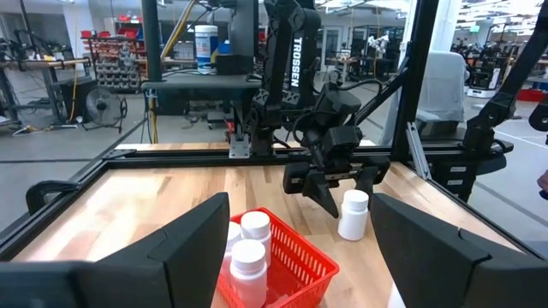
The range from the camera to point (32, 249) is 15.3 inches.
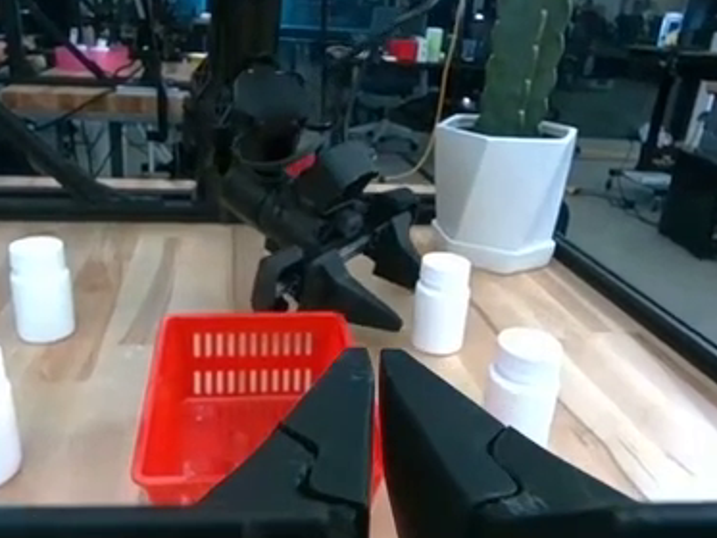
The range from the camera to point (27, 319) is 17.2 inches.
